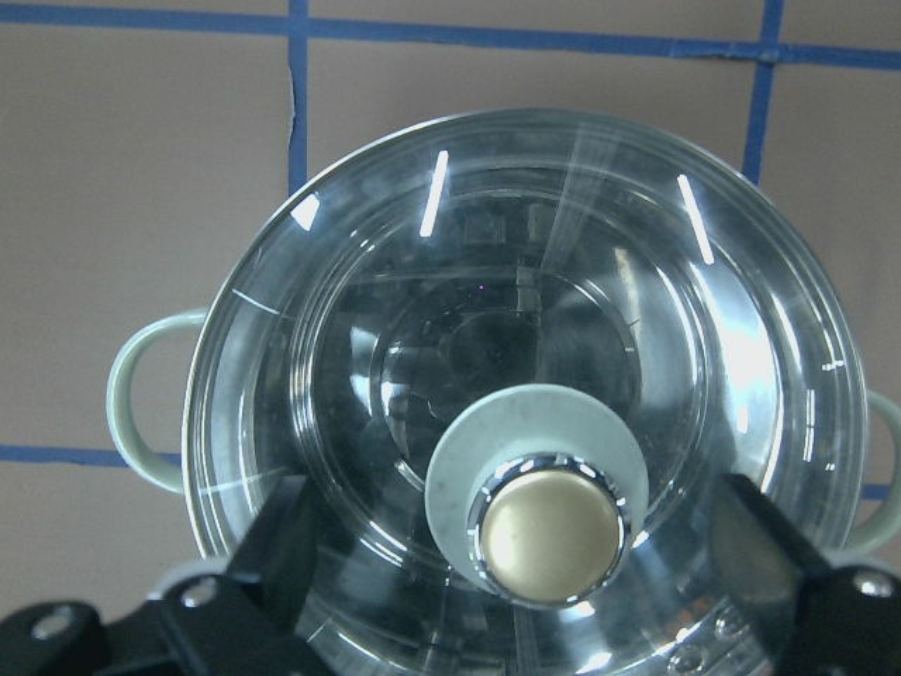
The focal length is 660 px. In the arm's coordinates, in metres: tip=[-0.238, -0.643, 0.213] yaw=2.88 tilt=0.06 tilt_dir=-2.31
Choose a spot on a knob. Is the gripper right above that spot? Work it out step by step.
Knob: at (548, 527)
Going straight down, the gripper lands at: (503, 465)
Error right in the image ≈ 0.011 m
Error up in the image ≈ -0.016 m
Image right, in the arm's axes = (cos(yaw), sin(yaw)) = (cos(2.88), sin(2.88)) = (-0.966, 0.259)
Image up, in the arm's axes = (-sin(yaw), cos(yaw)) = (-0.259, -0.966)
Move = error right · image right + error up · image up = 0.011 · (-0.966, 0.259) + (-0.016) · (-0.259, -0.966) = (-0.006, 0.018) m
Target = tip + move = (-0.238, -0.643) + (-0.006, 0.018) = (-0.244, -0.625) m
Distance to move = √((-0.006)² + 0.018²) = 0.019 m
Lined up (within 0.02 m)? 0.019 < 0.02, so yes
